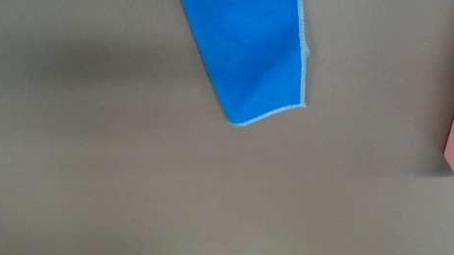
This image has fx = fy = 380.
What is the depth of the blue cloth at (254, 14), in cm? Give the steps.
Actual size: about 12.3 cm
Opposite edges: (188, 20), (301, 11)
Size in the image = sqrt((301 - 188)^2 + (20 - 11)^2) = 113 px
Depth = focal length * actual size / size in the image = 380 * 12.3 / 113 = 41.4 cm
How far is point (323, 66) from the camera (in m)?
0.454
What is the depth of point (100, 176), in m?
0.532
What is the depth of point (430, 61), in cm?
45.4
